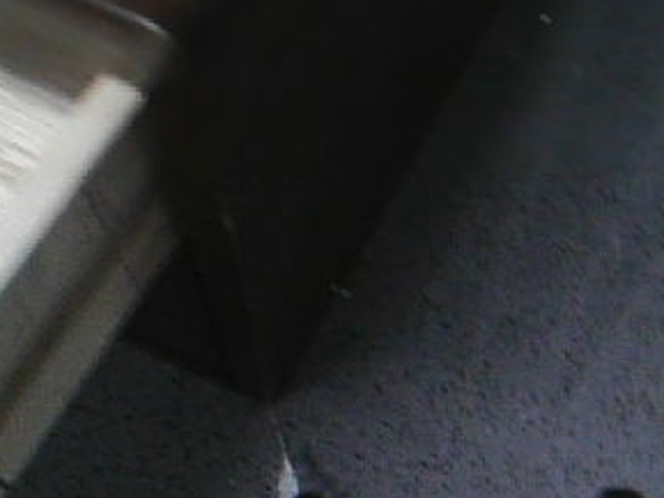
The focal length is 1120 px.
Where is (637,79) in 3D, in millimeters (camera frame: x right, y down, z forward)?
(113, -63, 408)

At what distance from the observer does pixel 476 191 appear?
0.39 meters

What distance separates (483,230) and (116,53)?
20.9 cm

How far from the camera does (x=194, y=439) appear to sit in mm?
357

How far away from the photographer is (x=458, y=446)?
35.2 cm

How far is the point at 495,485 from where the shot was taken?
34.7cm

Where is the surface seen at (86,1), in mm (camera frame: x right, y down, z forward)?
(-38, -39, 184)

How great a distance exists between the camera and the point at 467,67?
0.41 metres

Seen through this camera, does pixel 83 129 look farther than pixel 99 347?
No

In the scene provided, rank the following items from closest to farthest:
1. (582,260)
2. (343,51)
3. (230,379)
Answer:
(343,51) < (230,379) < (582,260)

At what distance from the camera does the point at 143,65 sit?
0.633 feet

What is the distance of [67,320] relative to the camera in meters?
0.22

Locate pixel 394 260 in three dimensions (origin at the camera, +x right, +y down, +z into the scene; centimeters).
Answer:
(2.1, 0.4, 38.0)

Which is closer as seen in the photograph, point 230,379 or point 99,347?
point 99,347

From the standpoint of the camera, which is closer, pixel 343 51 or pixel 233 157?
pixel 233 157

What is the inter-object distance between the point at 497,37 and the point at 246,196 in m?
0.21

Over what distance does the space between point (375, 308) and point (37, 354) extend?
0.551 ft

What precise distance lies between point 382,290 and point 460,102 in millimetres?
79

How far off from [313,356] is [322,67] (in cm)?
14.2

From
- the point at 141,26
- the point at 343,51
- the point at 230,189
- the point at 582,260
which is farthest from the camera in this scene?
the point at 582,260

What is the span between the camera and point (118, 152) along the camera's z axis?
20.7cm

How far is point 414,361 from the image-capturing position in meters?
0.36

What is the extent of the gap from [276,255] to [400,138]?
8.9cm
